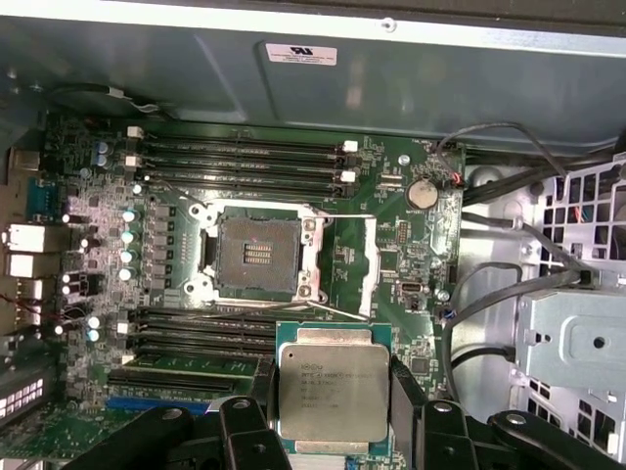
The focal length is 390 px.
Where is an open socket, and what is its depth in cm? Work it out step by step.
Position in the image: (258, 257)
Edges: (254, 305), (261, 202)
Size in pixels = sqrt((261 - 254)^2 + (305 - 202)^2) = 103 px
Physical size: about 7.4 cm
Distance = focal length * physical size / size in pixels = 390 * 7.4 / 103 = 28.0 cm
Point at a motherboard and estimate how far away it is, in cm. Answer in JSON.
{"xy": [391, 211], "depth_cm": 27.8}
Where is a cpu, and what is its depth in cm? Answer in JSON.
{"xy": [331, 390], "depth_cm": 14.6}
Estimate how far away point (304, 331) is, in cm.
15.5
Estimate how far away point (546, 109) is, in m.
0.207
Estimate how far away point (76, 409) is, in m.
0.268
